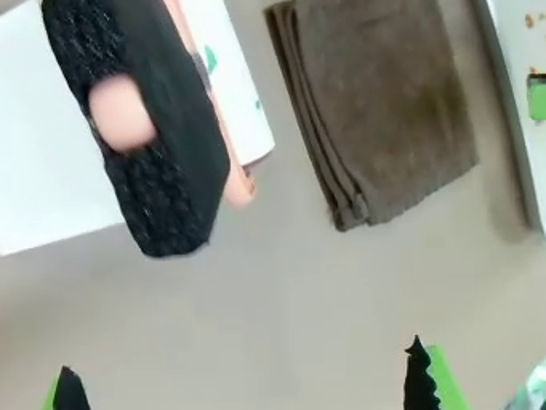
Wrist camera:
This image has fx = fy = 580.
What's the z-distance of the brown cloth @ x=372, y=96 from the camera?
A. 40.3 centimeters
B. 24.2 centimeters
A. 40.3 centimeters

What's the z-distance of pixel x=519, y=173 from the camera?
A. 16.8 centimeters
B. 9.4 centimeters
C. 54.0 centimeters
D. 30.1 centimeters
C. 54.0 centimeters

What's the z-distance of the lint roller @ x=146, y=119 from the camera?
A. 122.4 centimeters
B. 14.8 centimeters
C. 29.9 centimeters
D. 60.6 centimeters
B. 14.8 centimeters

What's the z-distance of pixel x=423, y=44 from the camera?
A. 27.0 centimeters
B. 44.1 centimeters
B. 44.1 centimeters

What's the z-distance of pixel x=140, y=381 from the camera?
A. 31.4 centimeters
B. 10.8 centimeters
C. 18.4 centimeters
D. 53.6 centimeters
A. 31.4 centimeters

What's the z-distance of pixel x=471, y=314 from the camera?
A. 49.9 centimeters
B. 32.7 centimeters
A. 49.9 centimeters

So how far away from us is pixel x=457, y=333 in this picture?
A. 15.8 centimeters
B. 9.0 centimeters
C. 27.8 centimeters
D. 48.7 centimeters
D. 48.7 centimeters

